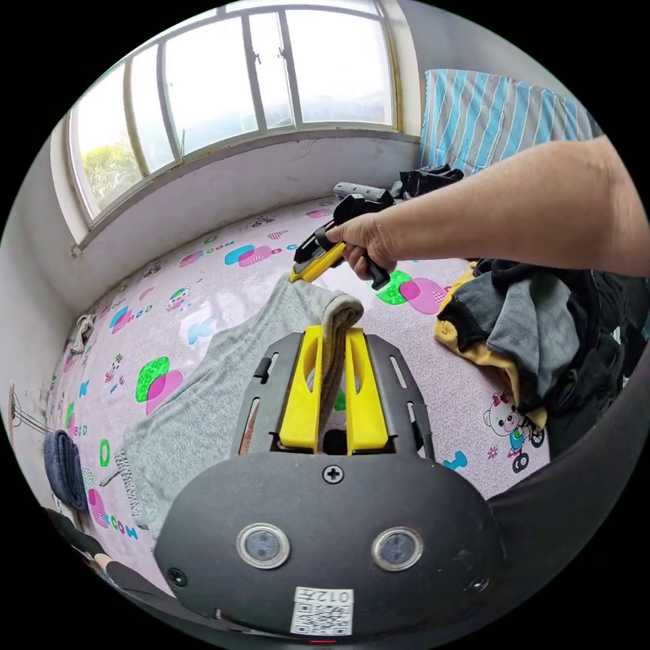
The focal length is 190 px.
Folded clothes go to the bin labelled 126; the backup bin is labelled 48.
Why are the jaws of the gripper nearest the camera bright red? The jaws of the nearest gripper are actually yellow, not red.
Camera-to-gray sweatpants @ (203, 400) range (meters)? 0.275 meters
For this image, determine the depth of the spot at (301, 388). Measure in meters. 0.080 meters
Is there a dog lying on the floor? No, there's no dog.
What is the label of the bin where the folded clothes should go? The folded clothes should go in the bin labelled 126.
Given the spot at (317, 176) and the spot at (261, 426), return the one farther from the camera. The spot at (317, 176)
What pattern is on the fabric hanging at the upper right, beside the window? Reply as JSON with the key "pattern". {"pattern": "stripes"}
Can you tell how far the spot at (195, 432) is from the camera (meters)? 0.238 meters
